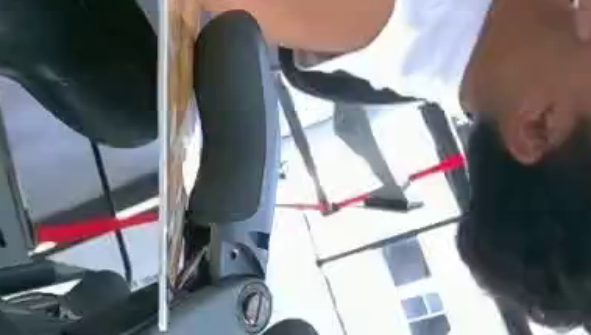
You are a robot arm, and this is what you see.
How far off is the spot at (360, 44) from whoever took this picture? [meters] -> 0.60 meters
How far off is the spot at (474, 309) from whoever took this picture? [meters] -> 5.02 meters
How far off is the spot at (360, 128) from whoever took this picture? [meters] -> 3.48 meters
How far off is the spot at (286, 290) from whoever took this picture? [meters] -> 5.25 meters
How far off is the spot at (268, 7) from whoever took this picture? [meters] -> 0.53 meters
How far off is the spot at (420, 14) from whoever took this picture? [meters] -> 0.60 meters
